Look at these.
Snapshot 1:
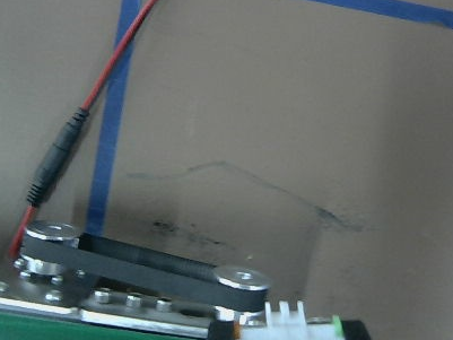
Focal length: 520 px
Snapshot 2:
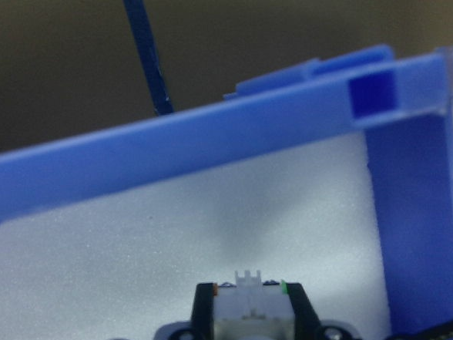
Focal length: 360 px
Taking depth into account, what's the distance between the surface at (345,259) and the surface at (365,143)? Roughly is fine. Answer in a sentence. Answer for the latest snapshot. distance from the surface at (345,259) to the surface at (365,143) is roughly 8cm
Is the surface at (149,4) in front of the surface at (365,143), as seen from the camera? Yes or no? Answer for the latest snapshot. Yes.
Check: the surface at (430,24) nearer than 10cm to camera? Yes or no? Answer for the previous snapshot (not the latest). No.
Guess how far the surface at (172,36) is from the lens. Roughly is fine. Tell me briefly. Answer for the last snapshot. From the lens, the surface at (172,36) is about 20cm away.
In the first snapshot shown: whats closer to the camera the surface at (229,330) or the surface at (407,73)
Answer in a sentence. Measured from the camera, the closer of the surface at (229,330) and the surface at (407,73) is the surface at (229,330).
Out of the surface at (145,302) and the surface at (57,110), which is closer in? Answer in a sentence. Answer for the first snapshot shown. Between the surface at (57,110) and the surface at (145,302), the nearer to the camera turns out to be the surface at (145,302).
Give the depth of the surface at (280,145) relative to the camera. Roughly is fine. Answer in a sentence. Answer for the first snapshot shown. Along the camera's viewing axis, the surface at (280,145) is 30cm out.
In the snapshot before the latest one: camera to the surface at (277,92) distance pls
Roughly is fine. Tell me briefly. The surface at (277,92) lies at roughly 30cm from the camera.
